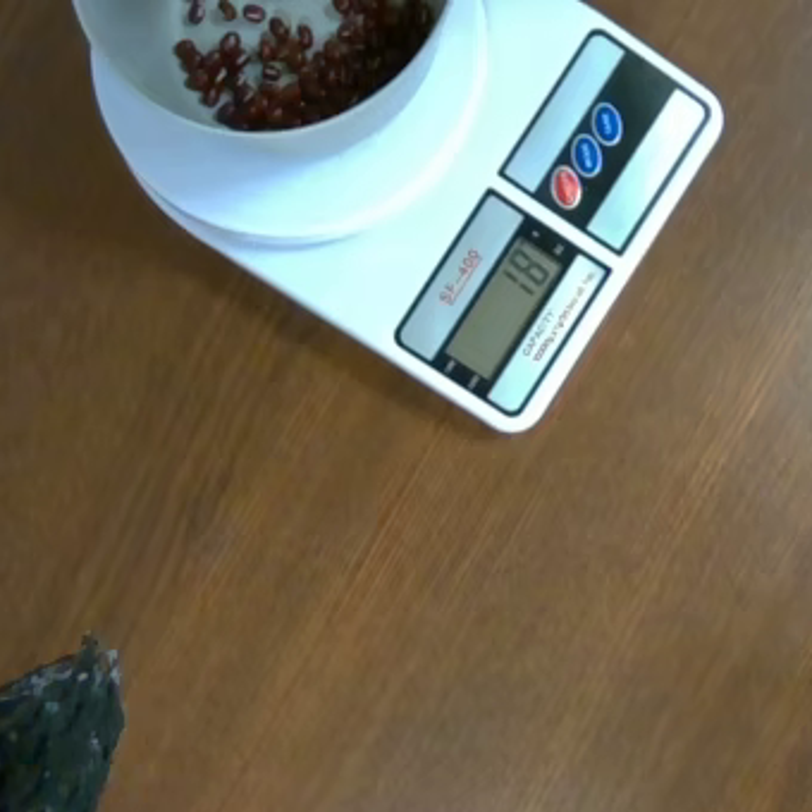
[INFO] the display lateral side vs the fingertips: Right.
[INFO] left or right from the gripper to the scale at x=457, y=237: Left.
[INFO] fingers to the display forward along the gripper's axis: 21.7cm.
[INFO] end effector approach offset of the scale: 22.0cm.
